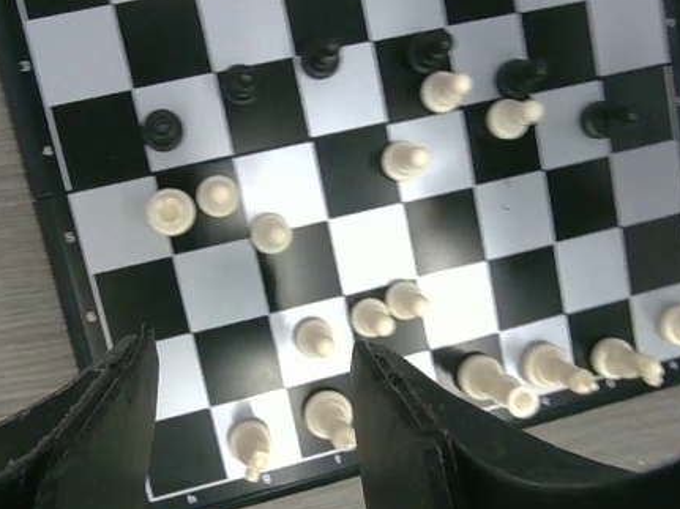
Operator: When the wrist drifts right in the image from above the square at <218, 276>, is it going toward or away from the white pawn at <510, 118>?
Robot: toward
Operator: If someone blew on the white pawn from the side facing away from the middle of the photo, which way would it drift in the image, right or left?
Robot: left
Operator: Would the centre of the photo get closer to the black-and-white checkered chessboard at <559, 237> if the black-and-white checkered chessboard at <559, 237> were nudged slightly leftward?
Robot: yes
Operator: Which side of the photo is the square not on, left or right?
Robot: right
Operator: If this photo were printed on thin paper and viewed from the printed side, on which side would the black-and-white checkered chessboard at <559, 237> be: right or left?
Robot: right
